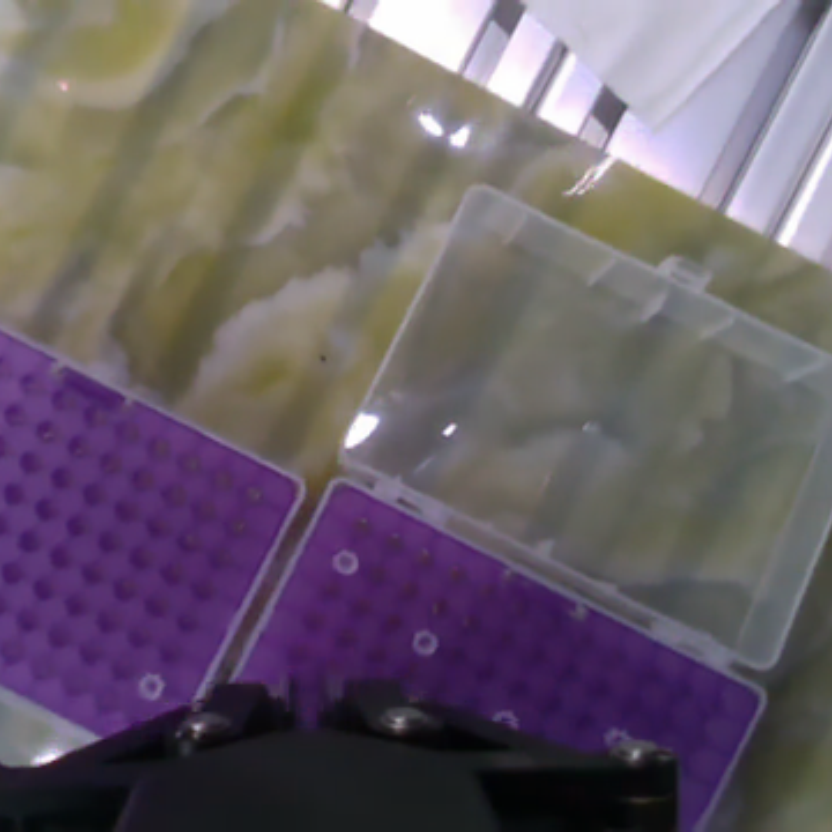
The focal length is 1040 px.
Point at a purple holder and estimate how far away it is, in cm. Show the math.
Position in the image: (400, 608)
Opposite edges: (287, 575), (719, 791)
Size in pixels = √((719 − 287)² + (791 − 575)²) = 483 px
Real size ≈ 11.9 cm
Distance from the camera = focal length × real size / size in pixels = 1040 × 11.9 / 483 = 25.6 cm
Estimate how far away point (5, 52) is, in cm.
30.7
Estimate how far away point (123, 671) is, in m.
0.263
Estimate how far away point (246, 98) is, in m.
0.307
